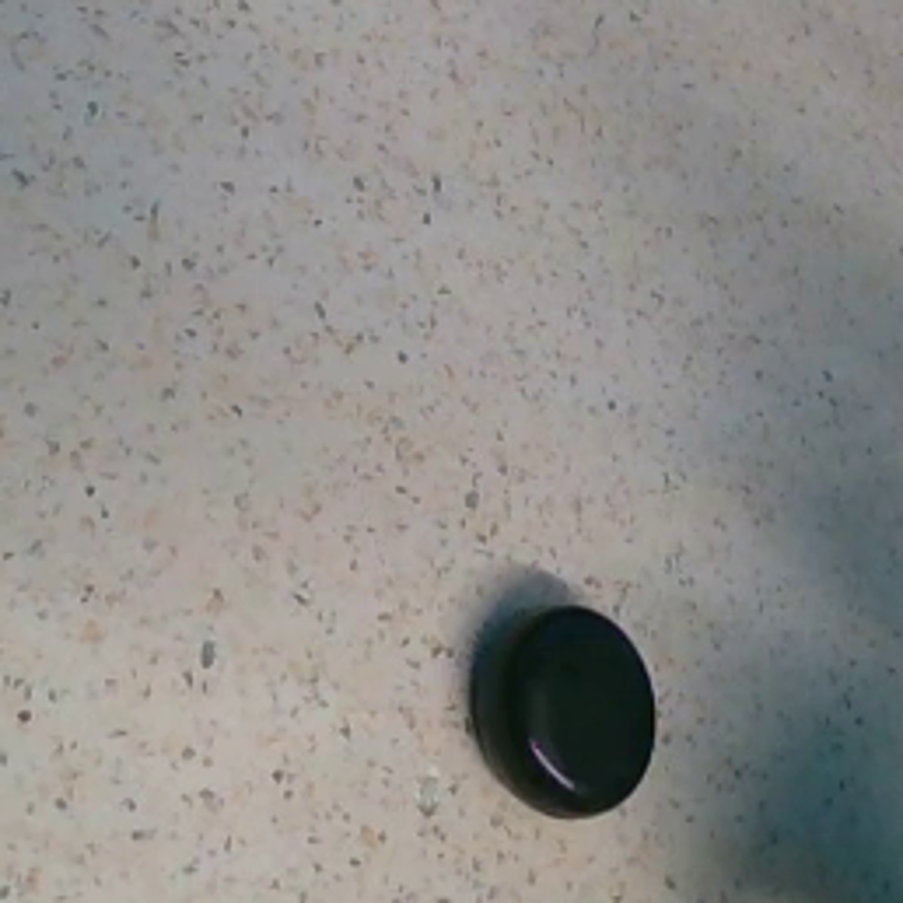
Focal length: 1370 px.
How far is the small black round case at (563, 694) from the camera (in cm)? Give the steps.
Physical size ≈ 4.7 cm
Edges: (563, 607), (563, 817)
Size in pixels = 817 − 607 = 210 px
Depth = focal length × physical size ÷ size in pixels = 1370 × 4.7 ÷ 210 = 30.7 cm
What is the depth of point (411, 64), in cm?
36.8
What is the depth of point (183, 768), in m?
0.27
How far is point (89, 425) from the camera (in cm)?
27.8
